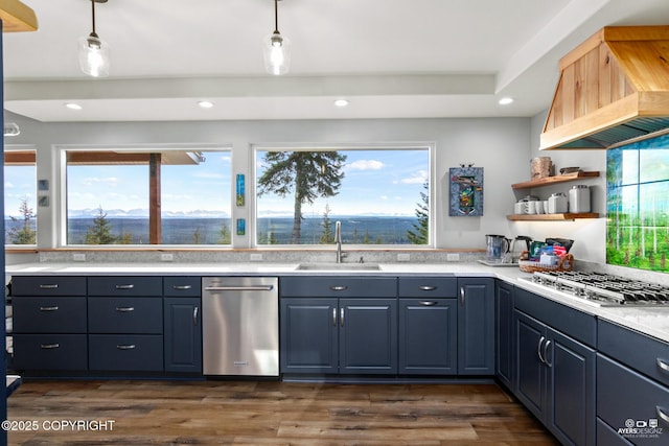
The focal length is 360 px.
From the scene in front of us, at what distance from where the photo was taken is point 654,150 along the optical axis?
212 centimetres

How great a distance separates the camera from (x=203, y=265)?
3.30 metres

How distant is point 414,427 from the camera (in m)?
2.28

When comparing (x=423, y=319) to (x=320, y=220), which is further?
(x=320, y=220)

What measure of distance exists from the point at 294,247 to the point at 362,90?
164cm

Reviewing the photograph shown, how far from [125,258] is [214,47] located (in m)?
2.31

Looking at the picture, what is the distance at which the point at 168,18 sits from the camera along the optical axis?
6.88ft

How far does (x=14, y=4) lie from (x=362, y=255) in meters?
2.97

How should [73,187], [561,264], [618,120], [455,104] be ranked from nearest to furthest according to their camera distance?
[618,120], [561,264], [455,104], [73,187]

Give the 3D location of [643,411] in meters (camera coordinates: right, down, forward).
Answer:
(1.25, 0.76, 1.45)

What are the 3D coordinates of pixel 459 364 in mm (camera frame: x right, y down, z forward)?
(988, 1116, 2834)

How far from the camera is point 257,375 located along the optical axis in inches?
113

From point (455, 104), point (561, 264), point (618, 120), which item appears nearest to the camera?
point (618, 120)

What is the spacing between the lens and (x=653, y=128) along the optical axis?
198cm

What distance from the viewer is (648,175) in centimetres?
218

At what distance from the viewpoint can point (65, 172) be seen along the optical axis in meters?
3.74

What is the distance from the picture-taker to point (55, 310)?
2.94 meters

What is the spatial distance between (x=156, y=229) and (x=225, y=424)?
2204 millimetres

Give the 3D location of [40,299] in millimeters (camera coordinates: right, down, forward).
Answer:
(-2418, 627, 2943)

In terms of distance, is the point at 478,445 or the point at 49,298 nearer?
the point at 478,445

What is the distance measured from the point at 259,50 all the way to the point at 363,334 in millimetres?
2258

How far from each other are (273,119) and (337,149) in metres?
0.70

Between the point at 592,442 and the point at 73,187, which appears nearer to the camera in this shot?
the point at 592,442
